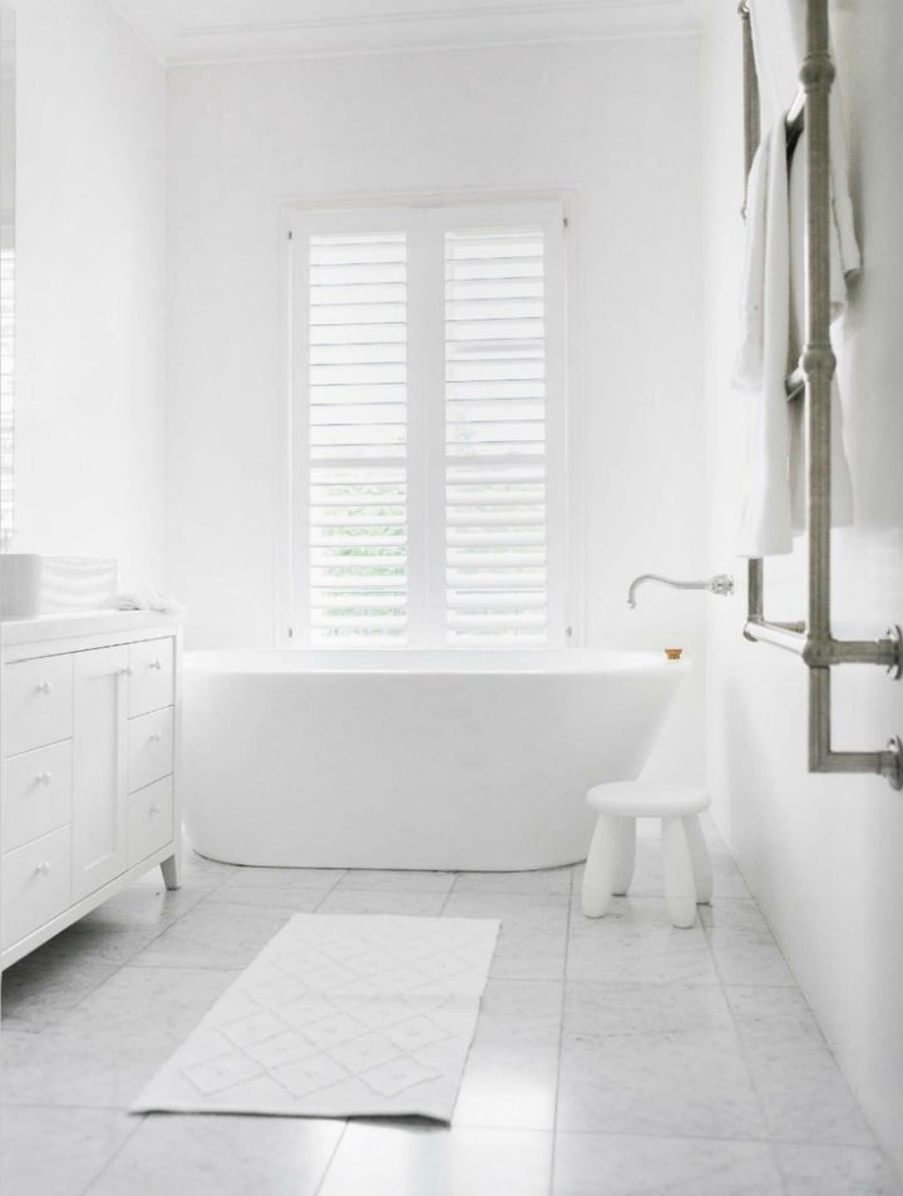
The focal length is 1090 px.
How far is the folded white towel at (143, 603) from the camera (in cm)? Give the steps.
Edges: (114, 600), (178, 606)
Real size: about 16.8 cm
Size in the image = sqrt((178 - 114)^2 + (606 - 600)^2) = 64 px
Depth = focal length * real size / size in the image = 1090 * 16.8 / 64 = 286.1 cm
